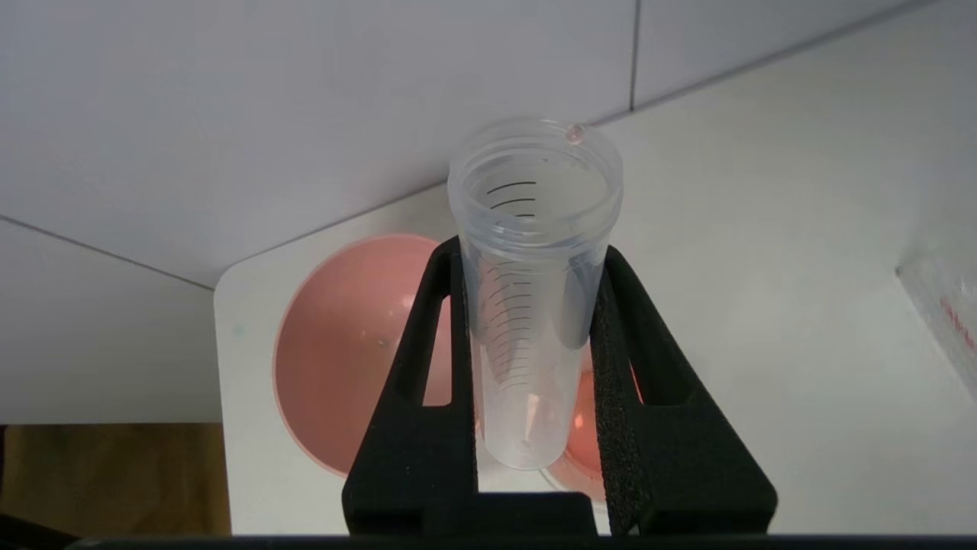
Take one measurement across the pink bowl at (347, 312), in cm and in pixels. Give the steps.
Actual size: about 13.4 cm
Edge pixels: (298, 444), (376, 238)
Apparent size = sqrt((376 - 298)^2 + (444 - 238)^2) = 220 px
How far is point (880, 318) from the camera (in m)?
0.308
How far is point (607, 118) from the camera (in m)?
0.384
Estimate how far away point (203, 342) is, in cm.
56.5
